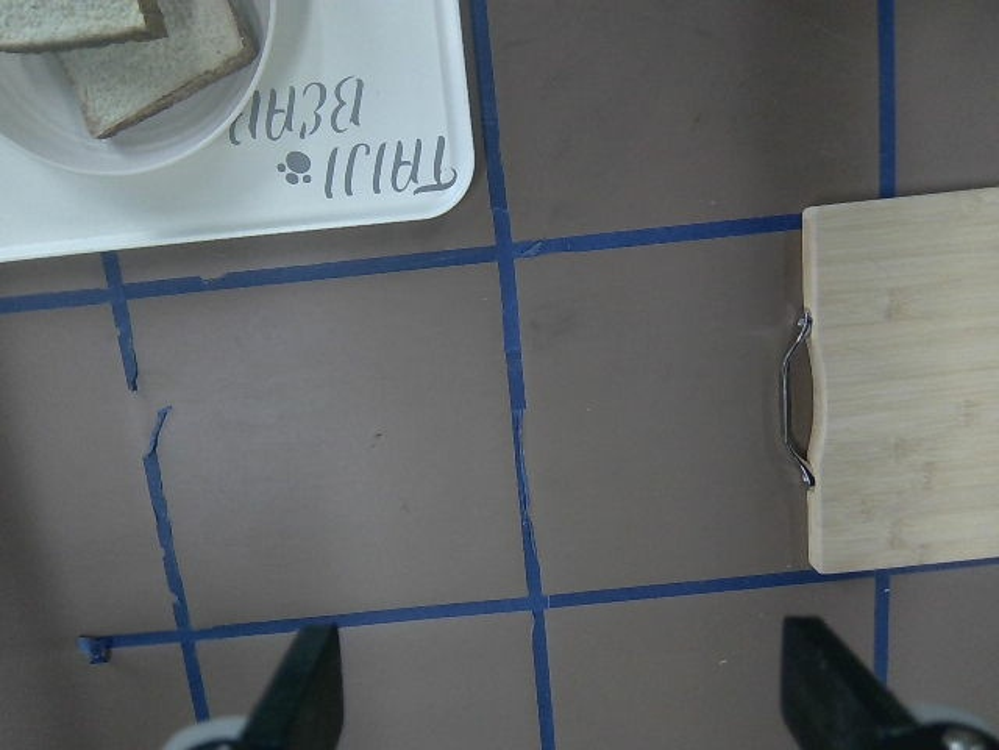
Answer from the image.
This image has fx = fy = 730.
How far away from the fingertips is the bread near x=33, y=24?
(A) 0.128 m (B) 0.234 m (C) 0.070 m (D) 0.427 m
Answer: D
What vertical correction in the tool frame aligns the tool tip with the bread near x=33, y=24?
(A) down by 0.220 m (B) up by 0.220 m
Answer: B
